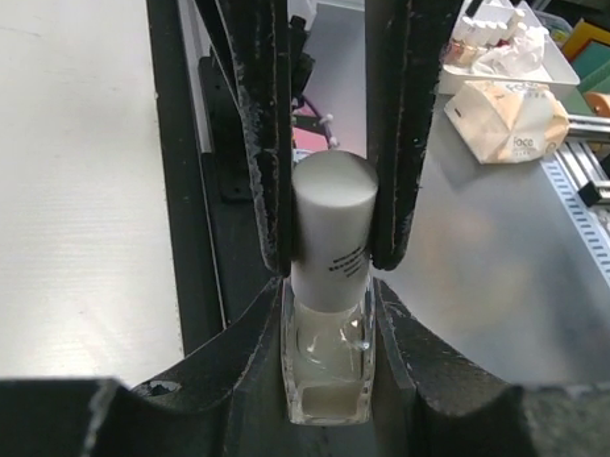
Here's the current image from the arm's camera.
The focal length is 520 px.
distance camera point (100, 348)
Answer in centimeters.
39.1
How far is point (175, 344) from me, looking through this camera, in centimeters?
41.0
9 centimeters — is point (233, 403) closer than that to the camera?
Yes.
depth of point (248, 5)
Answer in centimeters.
7.5
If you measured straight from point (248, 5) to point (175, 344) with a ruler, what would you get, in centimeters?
36.9
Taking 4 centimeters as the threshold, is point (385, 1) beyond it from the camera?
Yes.
